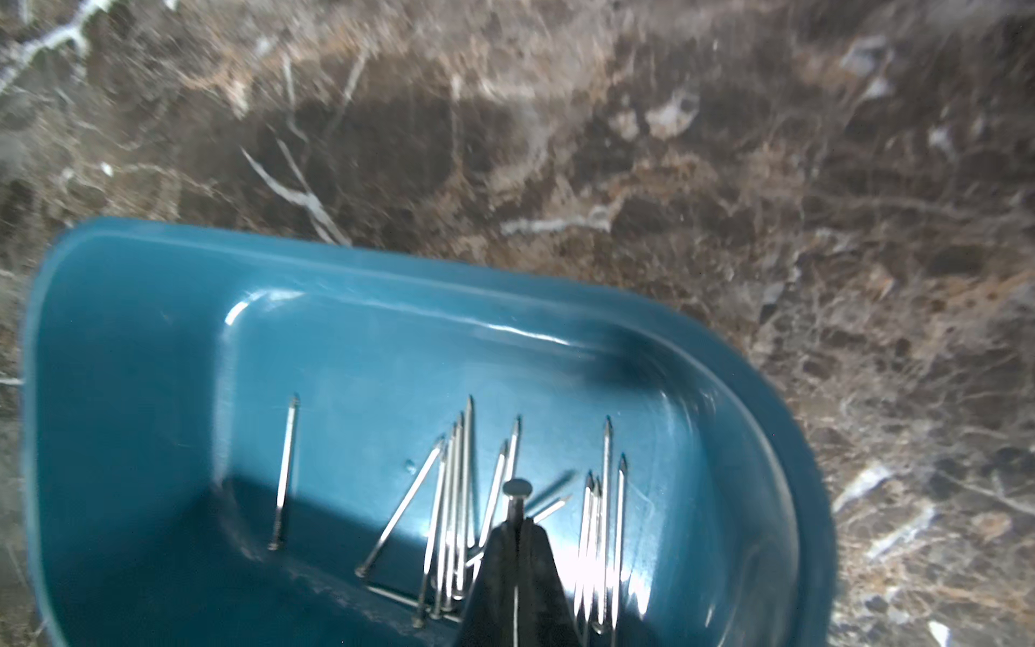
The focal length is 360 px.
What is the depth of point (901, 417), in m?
0.113
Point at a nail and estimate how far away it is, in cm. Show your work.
Pixel: (292, 407)
Endpoints: (274, 550), (297, 396)
Size in the image = √((297 − 274)² + (550 − 396)²) = 156 px
Real size ≈ 7.7 cm
Distance from the camera = focal length × real size / size in the image = 360 × 7.7 / 156 = 17.8 cm
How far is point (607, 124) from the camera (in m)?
0.130
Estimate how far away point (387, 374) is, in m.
0.161
